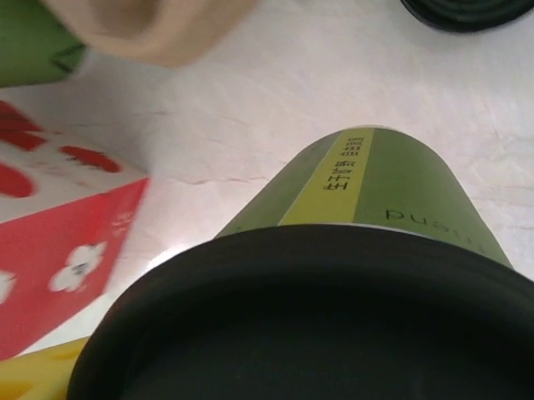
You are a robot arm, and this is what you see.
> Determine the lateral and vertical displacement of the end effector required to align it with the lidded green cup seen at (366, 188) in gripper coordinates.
Right by 0.6 centimeters, then up by 3.5 centimeters.
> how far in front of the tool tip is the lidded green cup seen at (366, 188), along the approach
0.9 centimeters.
